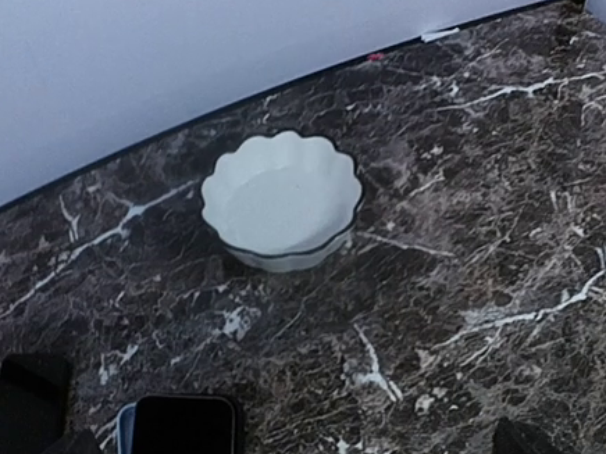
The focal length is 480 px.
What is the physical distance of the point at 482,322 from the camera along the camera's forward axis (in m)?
0.36

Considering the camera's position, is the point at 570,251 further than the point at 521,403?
Yes

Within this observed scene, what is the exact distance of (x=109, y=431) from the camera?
1.066 ft

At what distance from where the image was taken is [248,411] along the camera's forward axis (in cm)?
33.2

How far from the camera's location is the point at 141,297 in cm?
39.5

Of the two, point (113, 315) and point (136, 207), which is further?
point (136, 207)

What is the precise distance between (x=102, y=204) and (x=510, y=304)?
39.8 cm

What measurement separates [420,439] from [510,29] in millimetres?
565

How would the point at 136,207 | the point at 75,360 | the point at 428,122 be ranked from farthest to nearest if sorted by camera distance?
the point at 428,122 > the point at 136,207 > the point at 75,360

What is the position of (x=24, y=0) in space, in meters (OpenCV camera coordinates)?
(-0.255, -0.207, 0.351)

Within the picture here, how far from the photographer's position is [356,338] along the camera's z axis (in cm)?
36.1

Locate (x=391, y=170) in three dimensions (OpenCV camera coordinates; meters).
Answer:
(0.086, -0.055, 0.459)

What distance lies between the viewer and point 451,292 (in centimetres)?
37.7

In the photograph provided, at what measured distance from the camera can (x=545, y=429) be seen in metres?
0.30

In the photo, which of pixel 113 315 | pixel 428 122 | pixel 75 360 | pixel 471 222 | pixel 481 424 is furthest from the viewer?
pixel 428 122

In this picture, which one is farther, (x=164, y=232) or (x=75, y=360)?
(x=164, y=232)

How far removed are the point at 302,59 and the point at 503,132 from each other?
0.839ft

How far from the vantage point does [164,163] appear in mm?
487

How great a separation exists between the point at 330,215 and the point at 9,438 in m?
0.33

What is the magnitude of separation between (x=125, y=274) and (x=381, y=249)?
0.23 m

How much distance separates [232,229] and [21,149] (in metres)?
0.27

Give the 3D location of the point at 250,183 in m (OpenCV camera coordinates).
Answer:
(-0.048, -0.039, 0.433)

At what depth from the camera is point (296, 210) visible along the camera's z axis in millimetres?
424
